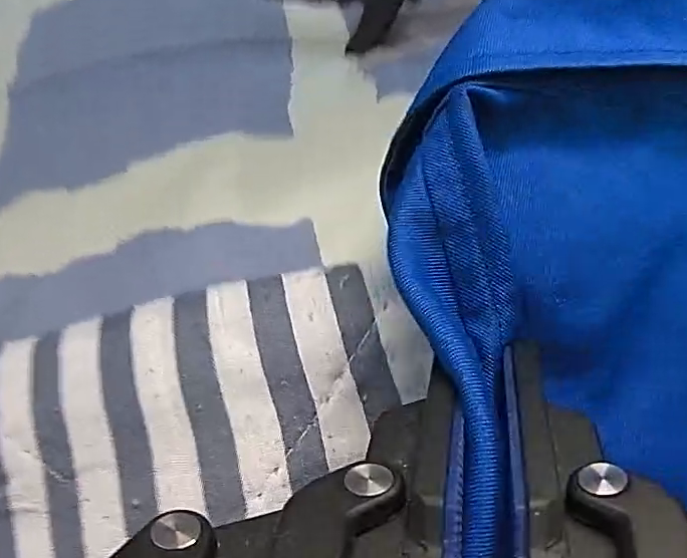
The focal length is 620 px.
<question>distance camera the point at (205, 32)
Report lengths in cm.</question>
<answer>23.5 centimeters</answer>
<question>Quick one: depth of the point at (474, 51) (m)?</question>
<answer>0.117 meters</answer>
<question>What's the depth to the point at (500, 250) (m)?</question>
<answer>0.112 meters</answer>
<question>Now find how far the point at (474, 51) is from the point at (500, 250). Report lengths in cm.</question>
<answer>4.1 centimeters</answer>
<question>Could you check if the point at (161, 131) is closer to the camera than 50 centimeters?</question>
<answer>yes</answer>
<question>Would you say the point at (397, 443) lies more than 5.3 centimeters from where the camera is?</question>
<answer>yes</answer>
